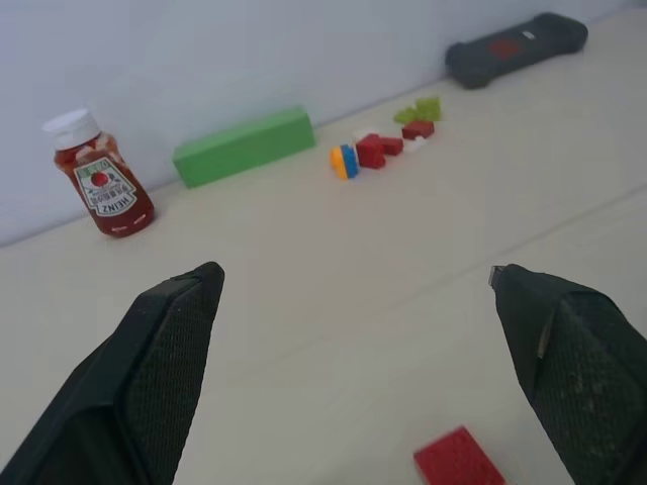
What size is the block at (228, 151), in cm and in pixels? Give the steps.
Real size ≈ 20.4 cm
Edges: (176, 169), (311, 125)
Size in pixels = sqrt((311 - 176)^2 + (169 - 125)^2) = 142 px
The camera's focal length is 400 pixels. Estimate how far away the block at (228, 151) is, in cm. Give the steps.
Distance = focal length * real size / size in pixels = 400 * 20.4 / 142 = 57.5 cm
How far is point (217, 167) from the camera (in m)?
0.581
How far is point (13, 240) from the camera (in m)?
0.599
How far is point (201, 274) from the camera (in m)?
0.093
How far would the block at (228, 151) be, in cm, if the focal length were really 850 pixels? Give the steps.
Distance = focal length * real size / size in pixels = 850 * 20.4 / 142 = 122.1 cm
